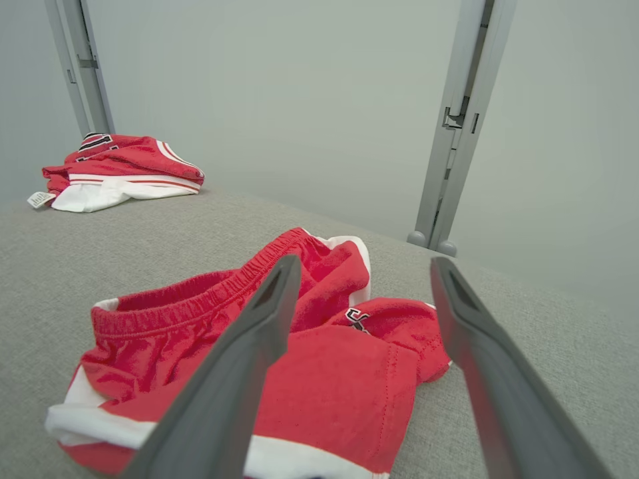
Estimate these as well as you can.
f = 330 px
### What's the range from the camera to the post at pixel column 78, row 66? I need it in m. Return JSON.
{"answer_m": 0.945}

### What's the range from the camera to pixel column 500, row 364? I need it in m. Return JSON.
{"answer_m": 0.066}

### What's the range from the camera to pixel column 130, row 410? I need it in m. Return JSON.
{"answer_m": 0.172}

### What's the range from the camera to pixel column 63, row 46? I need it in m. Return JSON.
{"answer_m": 0.907}

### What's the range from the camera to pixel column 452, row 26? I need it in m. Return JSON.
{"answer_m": 0.525}

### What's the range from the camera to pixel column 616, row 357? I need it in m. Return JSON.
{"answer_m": 0.261}

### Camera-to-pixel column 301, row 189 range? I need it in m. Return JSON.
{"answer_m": 0.822}

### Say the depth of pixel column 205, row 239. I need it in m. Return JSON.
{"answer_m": 0.392}

